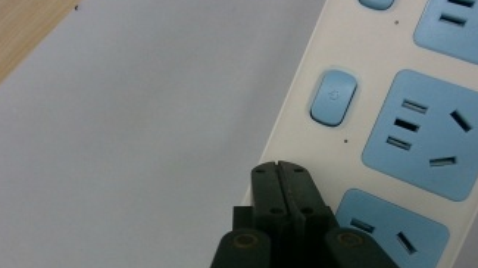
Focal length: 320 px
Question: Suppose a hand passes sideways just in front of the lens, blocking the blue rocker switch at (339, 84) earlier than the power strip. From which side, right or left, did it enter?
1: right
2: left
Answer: 2

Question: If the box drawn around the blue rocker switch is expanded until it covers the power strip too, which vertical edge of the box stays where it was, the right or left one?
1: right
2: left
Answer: 2

